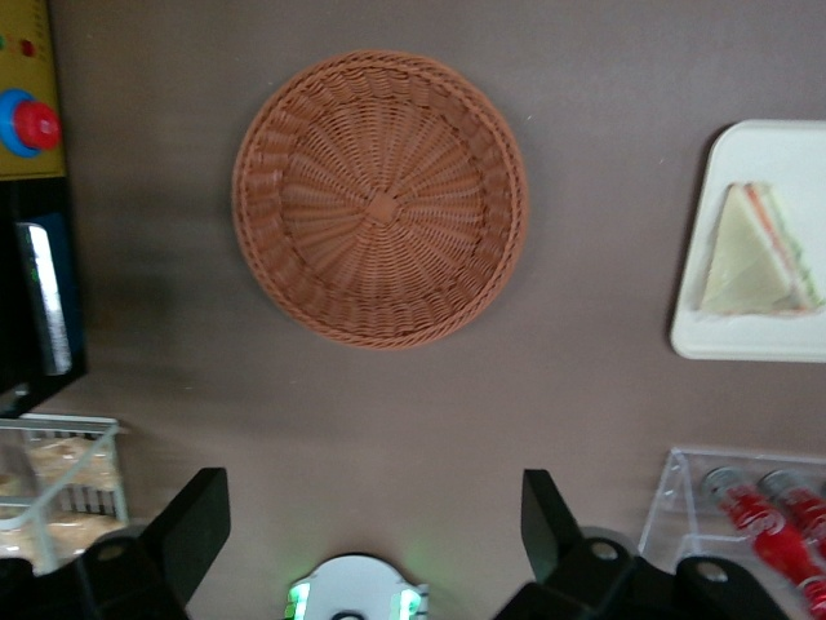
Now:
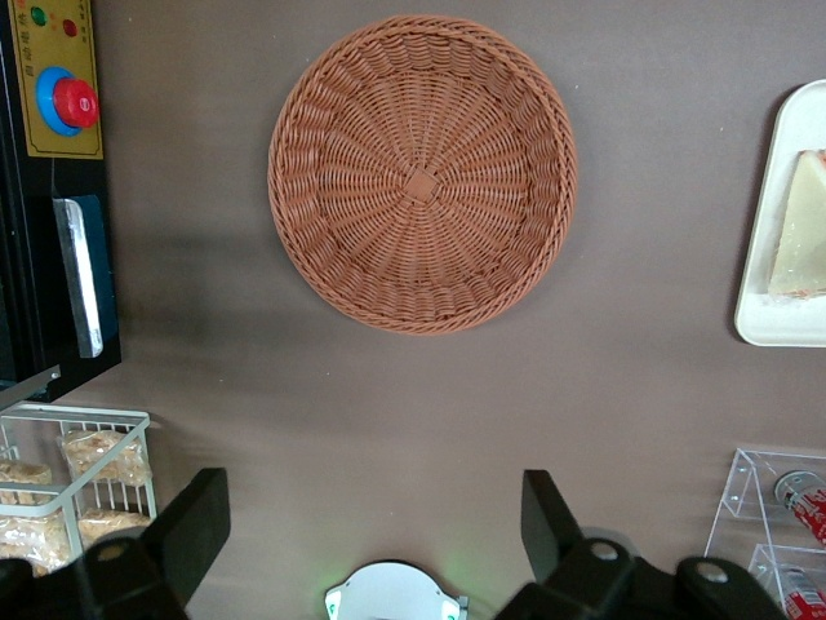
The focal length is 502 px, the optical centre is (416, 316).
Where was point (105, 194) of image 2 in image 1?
[68, 210]
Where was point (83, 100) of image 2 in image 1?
[43, 122]
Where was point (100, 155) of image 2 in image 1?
[62, 173]
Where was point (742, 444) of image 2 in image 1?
[676, 445]
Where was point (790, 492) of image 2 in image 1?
[715, 487]
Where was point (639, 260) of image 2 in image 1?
[586, 279]
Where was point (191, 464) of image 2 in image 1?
[161, 467]
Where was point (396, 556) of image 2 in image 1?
[360, 549]
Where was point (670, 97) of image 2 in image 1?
[615, 130]
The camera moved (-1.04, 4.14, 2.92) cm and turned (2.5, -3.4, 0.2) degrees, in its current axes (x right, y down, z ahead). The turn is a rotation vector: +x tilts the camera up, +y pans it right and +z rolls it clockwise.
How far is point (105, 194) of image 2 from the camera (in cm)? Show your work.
Same point in image 1: (68, 210)
Lens distortion: small
Corrected for the turn = (68, 210) rotated by (-2.5, 3.4, -0.2) degrees = (113, 237)
Disparity in y = 237 - 194 = 43 px
Pixels from centre = 237 - 316 = -79 px
Depth = (focal length · move down - pixels from centre · move ahead) / disparity = (502 · 4.14 - (-79) · 2.92) / 43 = (2078.28 - (-230.68)) / 43 = 2308.96 / 43 = 53.7 cm
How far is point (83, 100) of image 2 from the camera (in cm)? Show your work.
Same point in image 1: (43, 122)
Lens distortion: small
Corrected for the turn = (43, 122) rotated by (-2.5, 3.4, -0.2) degrees = (92, 155)
Disparity in y = 155 - 100 = 55 px
Pixels from centre = 155 - 316 = -161 px
Depth = (focal length · move down - pixels from centre · move ahead) / disparity = (502 · 4.14 - (-161) · 2.92) / 55 = (2078.28 - (-470.12)) / 55 = 2548.4 / 55 = 46.3 cm
